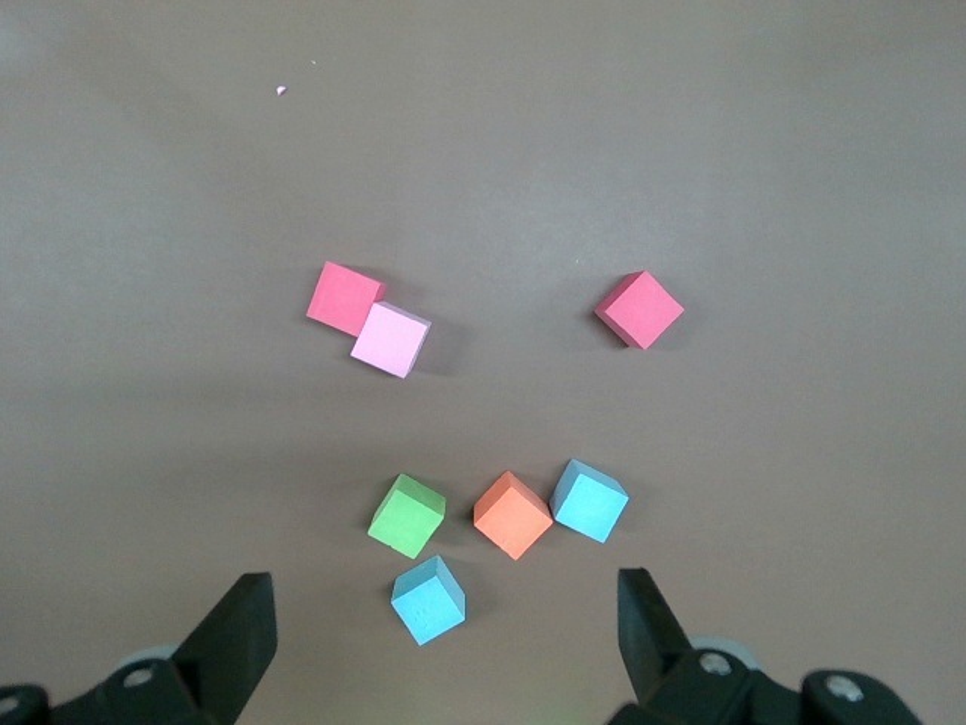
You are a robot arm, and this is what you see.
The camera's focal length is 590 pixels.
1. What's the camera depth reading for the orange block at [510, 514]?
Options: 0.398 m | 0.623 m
0.623 m
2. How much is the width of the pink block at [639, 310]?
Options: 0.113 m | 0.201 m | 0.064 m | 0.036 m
0.064 m
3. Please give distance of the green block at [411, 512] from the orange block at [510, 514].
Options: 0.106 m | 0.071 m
0.106 m
